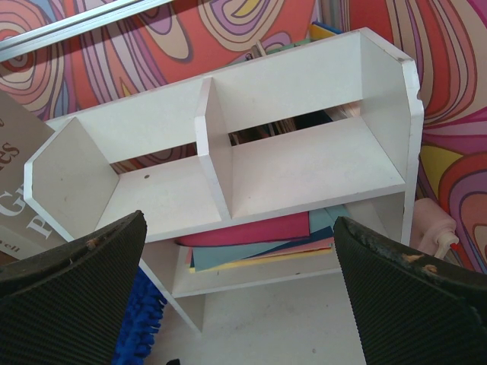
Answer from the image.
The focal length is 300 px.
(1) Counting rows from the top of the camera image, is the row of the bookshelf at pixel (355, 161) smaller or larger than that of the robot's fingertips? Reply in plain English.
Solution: The row number is smaller for the bookshelf at pixel (355, 161).
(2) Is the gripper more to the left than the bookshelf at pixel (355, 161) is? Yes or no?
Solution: yes
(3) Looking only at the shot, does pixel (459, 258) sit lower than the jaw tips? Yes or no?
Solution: Yes.
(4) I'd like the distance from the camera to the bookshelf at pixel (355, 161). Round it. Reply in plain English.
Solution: Close to 35cm.
